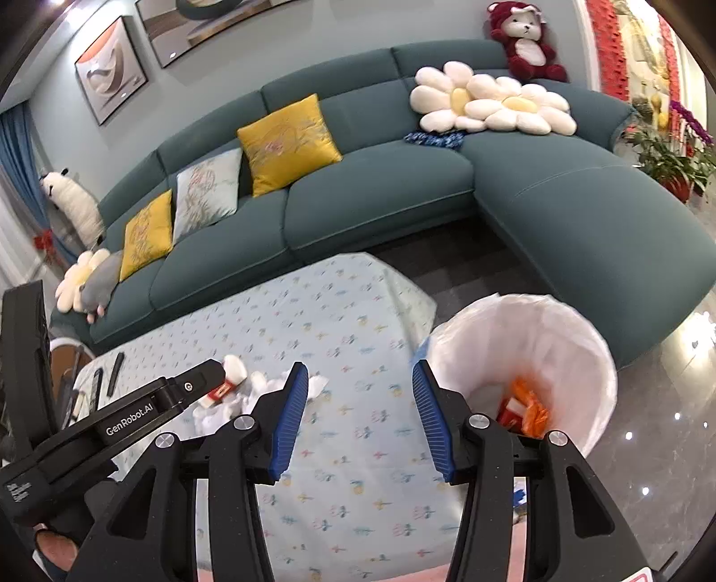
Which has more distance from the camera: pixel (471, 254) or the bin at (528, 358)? pixel (471, 254)
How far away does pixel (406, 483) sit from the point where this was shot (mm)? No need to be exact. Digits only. 262
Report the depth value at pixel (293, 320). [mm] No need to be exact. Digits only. 491
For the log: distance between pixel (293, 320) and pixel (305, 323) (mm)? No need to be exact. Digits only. 31
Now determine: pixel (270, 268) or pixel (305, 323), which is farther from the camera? pixel (270, 268)
